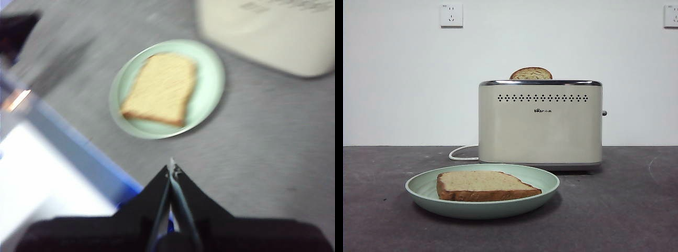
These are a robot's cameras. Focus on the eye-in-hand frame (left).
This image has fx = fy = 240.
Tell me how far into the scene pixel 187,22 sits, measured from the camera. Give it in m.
It's about 0.511 m away.
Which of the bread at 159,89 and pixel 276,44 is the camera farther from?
The bread at 159,89, it's more distant.
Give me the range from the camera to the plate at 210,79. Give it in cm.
Somewhere near 42.9 cm.
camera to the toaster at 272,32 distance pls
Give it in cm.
The toaster at 272,32 sits about 33.3 cm away.
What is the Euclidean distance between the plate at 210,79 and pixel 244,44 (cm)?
I'd say 7.9 cm.
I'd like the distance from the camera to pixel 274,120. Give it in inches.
Pixel 274,120 sits about 14.8 in away.
